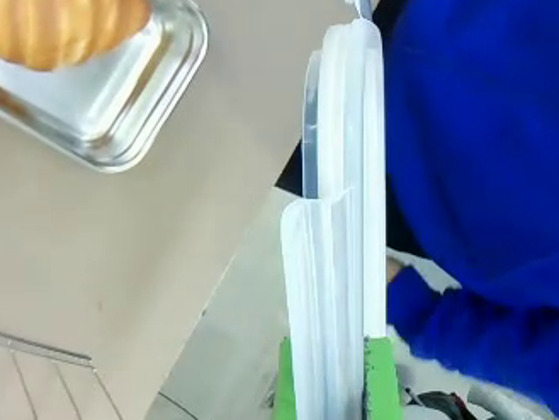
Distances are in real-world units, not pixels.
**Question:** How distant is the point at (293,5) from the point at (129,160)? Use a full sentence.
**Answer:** The point at (129,160) and the point at (293,5) sit about 200 mm from each other.

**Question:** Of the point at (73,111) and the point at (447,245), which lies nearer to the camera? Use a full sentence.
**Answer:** From the camera's viewpoint, the closer of the point at (73,111) and the point at (447,245) is the point at (73,111).

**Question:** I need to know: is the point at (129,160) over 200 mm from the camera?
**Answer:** yes

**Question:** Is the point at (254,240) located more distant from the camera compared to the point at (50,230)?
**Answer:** yes

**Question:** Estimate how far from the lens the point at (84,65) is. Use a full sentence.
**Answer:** The range from the camera to the point at (84,65) is 408 mm.

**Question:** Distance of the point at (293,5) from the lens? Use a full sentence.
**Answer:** From the lens, the point at (293,5) is about 496 mm away.

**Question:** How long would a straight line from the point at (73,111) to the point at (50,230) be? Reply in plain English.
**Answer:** Straight-line distance, the point at (73,111) to the point at (50,230): 89 mm.

